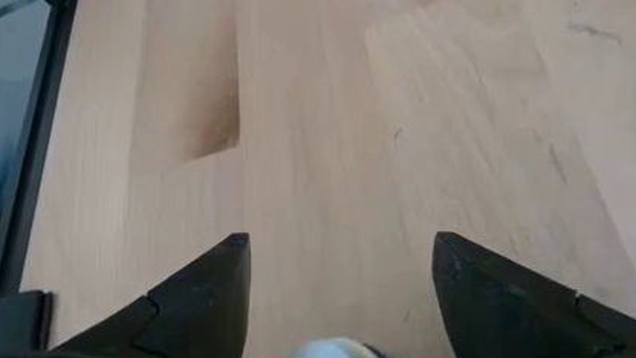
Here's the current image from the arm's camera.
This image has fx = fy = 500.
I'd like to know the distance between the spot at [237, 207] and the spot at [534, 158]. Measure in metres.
0.087

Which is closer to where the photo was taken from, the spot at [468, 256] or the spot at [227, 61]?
spot at [468, 256]

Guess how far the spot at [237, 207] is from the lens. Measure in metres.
0.157

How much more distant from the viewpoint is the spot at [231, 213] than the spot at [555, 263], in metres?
0.038

